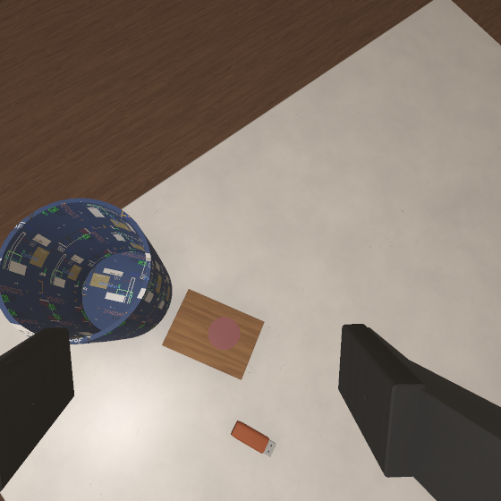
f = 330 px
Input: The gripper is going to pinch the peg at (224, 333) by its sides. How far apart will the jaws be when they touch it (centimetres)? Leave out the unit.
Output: 3.4
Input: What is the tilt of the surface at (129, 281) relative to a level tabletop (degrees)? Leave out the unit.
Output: 0
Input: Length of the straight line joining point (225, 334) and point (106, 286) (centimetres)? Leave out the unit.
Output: 14.9
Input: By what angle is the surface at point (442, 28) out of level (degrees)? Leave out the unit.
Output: 0
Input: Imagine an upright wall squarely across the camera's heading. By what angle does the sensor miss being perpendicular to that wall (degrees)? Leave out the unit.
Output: 16
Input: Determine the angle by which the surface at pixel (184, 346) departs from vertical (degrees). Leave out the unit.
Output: 90
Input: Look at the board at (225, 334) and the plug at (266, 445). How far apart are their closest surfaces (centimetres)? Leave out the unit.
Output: 4.2
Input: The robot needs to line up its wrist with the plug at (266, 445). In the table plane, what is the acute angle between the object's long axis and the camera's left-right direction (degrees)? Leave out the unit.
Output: 29
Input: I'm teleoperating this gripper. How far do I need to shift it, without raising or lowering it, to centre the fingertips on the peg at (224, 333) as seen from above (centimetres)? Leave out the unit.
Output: 1.6
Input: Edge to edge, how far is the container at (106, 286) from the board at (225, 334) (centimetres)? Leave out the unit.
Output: 1.2
